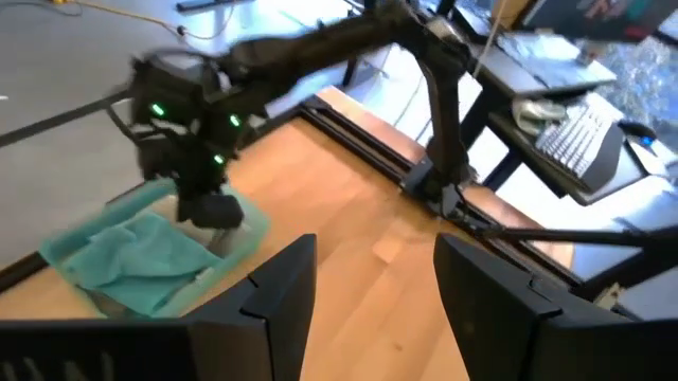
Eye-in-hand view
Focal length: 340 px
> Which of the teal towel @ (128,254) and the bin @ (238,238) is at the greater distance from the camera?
The bin
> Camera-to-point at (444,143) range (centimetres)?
62.5cm
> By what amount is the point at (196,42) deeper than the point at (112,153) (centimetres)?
67.7cm
